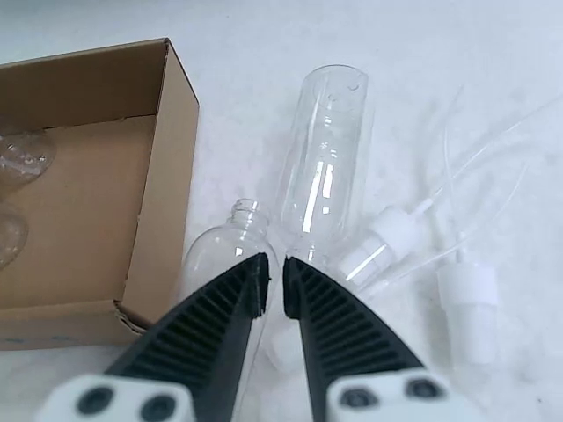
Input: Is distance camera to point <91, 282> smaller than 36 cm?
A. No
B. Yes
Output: B.
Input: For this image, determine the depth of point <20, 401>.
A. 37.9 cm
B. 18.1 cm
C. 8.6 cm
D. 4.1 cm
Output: B.
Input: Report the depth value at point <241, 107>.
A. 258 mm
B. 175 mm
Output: A.
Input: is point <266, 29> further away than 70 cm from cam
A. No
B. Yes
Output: A.
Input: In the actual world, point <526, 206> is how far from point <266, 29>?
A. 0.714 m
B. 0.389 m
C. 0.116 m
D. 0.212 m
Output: D.
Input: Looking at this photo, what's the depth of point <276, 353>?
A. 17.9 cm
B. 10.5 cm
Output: A.
